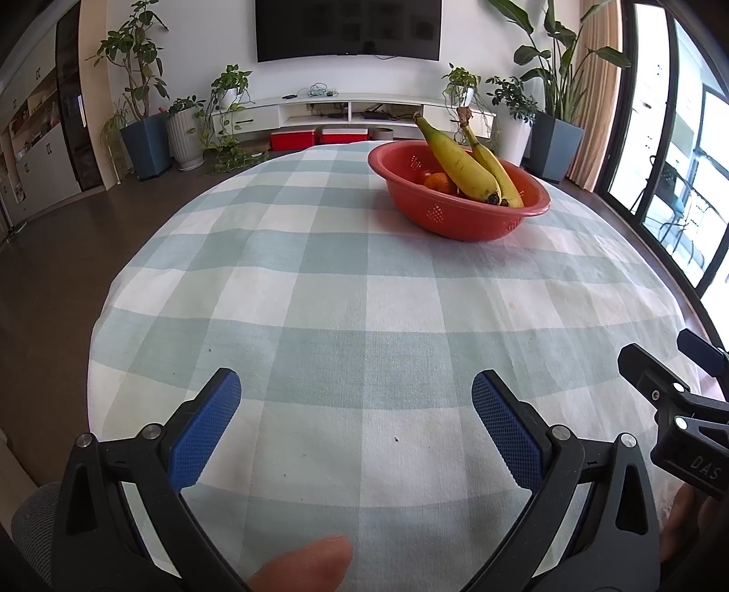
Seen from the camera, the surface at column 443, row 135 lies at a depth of 285 mm.
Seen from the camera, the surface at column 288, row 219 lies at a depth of 274 mm.
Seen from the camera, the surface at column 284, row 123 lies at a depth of 1720 mm.
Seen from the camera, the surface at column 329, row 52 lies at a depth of 1472 mm.
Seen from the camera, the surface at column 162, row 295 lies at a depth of 197 mm.
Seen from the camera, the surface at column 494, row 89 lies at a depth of 1521 mm.
